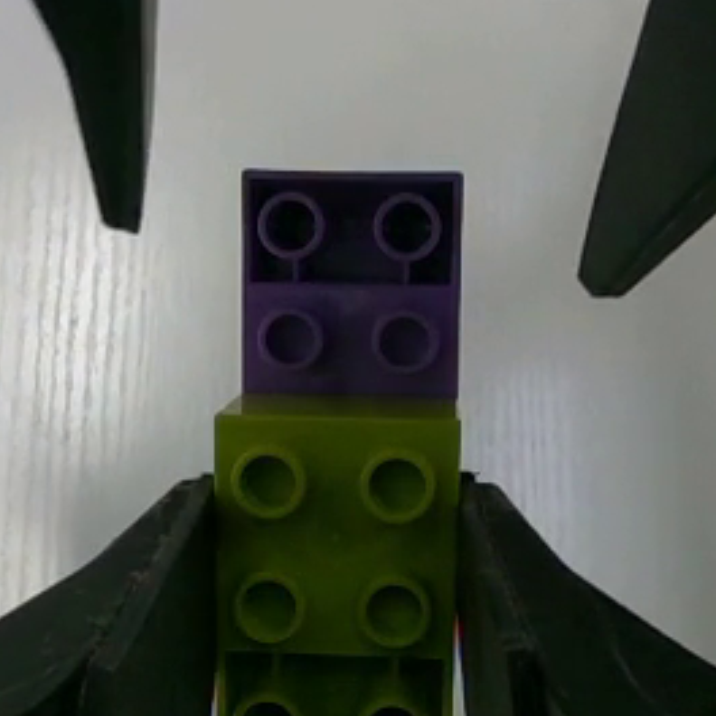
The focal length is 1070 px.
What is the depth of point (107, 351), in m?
0.353
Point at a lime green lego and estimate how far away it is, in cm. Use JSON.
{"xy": [337, 492], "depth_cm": 13.6}
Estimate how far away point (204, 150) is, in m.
0.384
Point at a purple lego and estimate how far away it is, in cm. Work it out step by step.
Location: (351, 253)
Endpoints: (249, 283), (460, 286)
Size in the image = √((460 - 249)² + (286 - 283)²) = 211 px
Physical size ≈ 3.0 cm
Depth = focal length · physical size / size in the image = 1070 · 3.0 / 211 = 15.2 cm
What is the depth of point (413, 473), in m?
0.136
